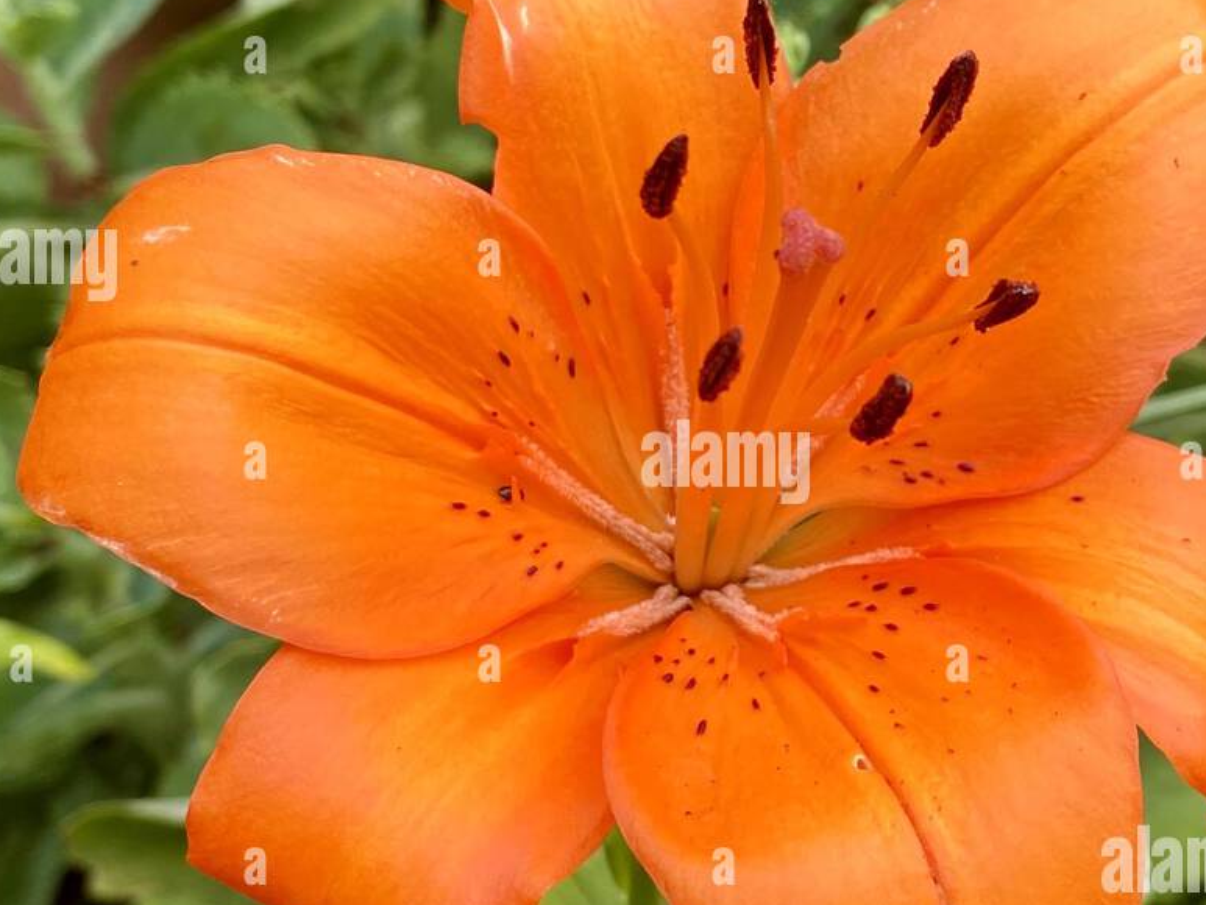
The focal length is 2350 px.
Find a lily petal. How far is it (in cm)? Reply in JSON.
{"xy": [325, 401], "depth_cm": 25.0}
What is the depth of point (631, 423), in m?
0.280
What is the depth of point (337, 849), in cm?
23.5
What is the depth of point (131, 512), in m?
0.238
